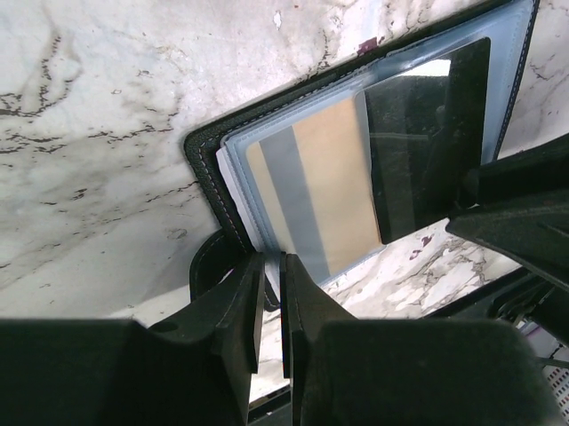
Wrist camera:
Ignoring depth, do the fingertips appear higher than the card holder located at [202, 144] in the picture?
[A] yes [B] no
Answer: [B]
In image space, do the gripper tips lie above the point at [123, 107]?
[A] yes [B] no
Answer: [B]
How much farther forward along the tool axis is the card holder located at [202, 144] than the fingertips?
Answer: 0.9 centimeters
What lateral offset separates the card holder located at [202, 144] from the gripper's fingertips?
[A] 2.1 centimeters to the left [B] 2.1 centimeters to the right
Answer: [A]
